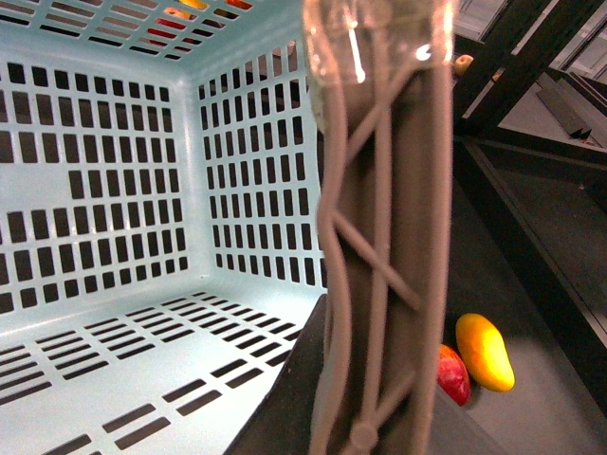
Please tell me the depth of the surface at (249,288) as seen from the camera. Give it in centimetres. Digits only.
32.2

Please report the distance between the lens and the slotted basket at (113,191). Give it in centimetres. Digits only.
29.4

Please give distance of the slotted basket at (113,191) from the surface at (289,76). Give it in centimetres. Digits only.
16.2

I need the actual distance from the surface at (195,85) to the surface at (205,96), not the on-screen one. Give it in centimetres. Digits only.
1.1

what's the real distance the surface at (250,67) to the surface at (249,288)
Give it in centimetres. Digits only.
17.9

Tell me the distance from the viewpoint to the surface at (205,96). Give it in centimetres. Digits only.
33.0

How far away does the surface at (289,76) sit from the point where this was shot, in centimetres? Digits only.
27.0

